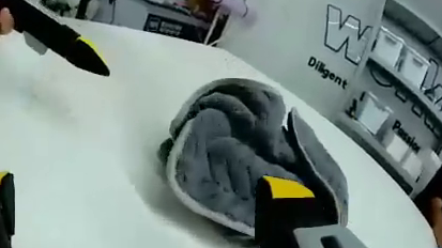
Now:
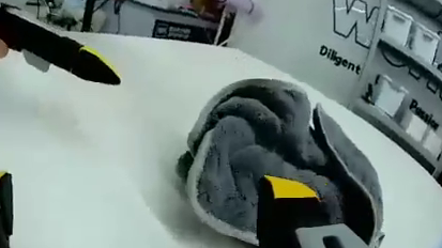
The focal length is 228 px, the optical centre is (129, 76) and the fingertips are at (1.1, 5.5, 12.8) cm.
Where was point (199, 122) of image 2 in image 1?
[182, 111]
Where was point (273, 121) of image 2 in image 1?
[248, 117]
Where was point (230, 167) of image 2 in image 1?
[207, 154]
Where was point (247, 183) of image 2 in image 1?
[221, 169]
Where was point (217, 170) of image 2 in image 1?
[194, 154]
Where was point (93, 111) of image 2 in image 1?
[84, 97]
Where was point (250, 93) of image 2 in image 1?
[231, 90]
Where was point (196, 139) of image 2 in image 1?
[178, 126]
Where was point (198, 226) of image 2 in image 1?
[176, 205]
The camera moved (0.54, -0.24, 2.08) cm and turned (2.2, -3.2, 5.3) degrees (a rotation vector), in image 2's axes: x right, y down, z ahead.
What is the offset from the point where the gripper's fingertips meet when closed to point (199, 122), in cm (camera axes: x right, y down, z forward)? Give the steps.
Match in image 1: (182, 111)
Lens distortion: small
With the camera's turn undone = (182, 111) rotated by (-2.2, 3.2, -5.3) degrees = (199, 115)
Parallax in y = 115 - 122 = -7 px, too small to triangulate
Depth ≈ 18.5 cm
Right of the camera ≈ 6.0 cm
Down from the camera ≈ 3.9 cm
From the fingertips = (right, down, depth) - fingertips = (6.0, 3.9, 18.5) - (1.1, 5.5, 12.8) = (4.9, -1.6, 5.7) cm
Between the fingers? no
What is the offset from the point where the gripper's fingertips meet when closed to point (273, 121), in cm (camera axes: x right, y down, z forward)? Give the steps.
Match in image 1: (248, 117)
Lens distortion: too large to triangulate
Depth ≈ 15.1 cm
Right of the camera ≈ 11.3 cm
Down from the camera ≈ 3.5 cm
From the fingertips = (right, down, depth) - fingertips = (11.3, 3.5, 15.1) - (1.1, 5.5, 12.8) = (10.2, -2.0, 2.3) cm
Between the fingers? no
